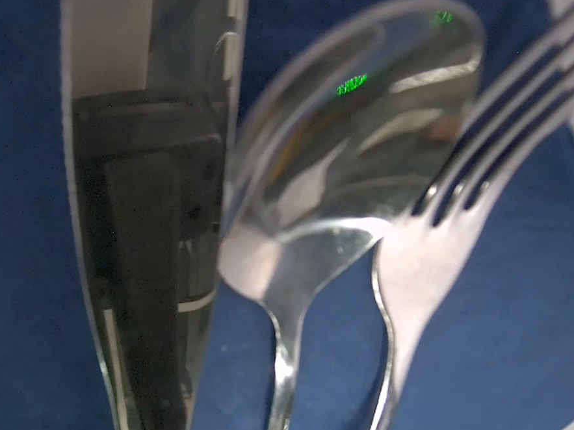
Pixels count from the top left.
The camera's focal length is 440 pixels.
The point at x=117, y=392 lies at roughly 0.07 m from the camera.
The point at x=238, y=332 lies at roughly 0.08 m from the camera.
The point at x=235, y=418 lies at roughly 0.09 m from the camera.
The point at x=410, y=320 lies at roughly 0.10 m from the camera.
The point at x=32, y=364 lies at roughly 0.06 m from the camera.
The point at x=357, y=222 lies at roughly 0.08 m from the camera.
